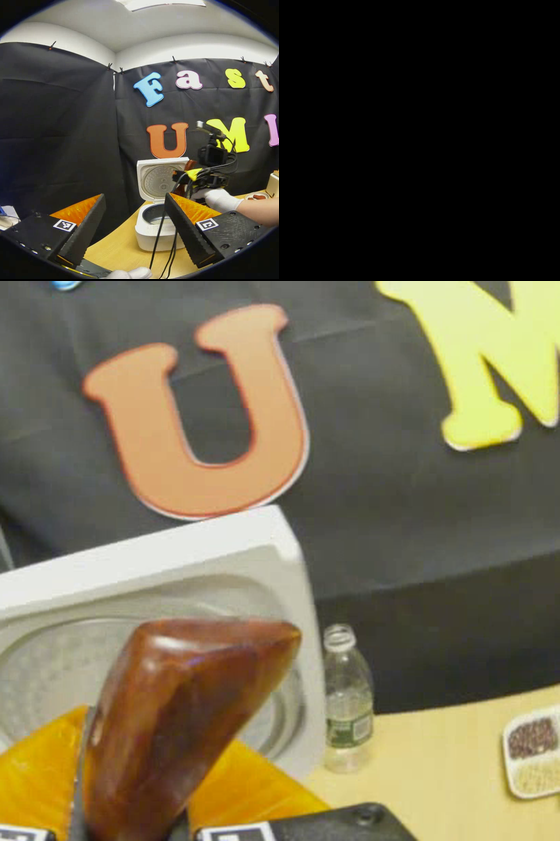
Question: need distance the lid at <64, 624> to the dark wooden spoon at <186, 692>
(in millimetres)
Answer: ~168 millimeters

Question: what is distance of the lid at <64, 624> to the camera
(in millimetres)
Answer: ~201 millimeters

Question: The point at <324, 566>: how much farther than the point at <296, 833>? (in millimetres)
Answer: ~503 millimeters

Question: Depth of the point at <14, 806> from the viewer? (in millimetres)
Answer: ~73 millimeters

Question: Tell me by how much the point at <332, 562> is farther from the camera than the dark wooden spoon at <186, 692>. (in millimetres)
Answer: ~515 millimeters

Question: Please report the distance between the lens and the point at <202, 603>. (in millimetres)
Answer: ~203 millimeters

Question: Please report the distance between the lens and the point at <183, 415>. (in millimetres)
Answer: ~538 millimeters

Question: What depth does the camera see the point at <441, 718> at? (in millimetres)
Answer: ~552 millimeters

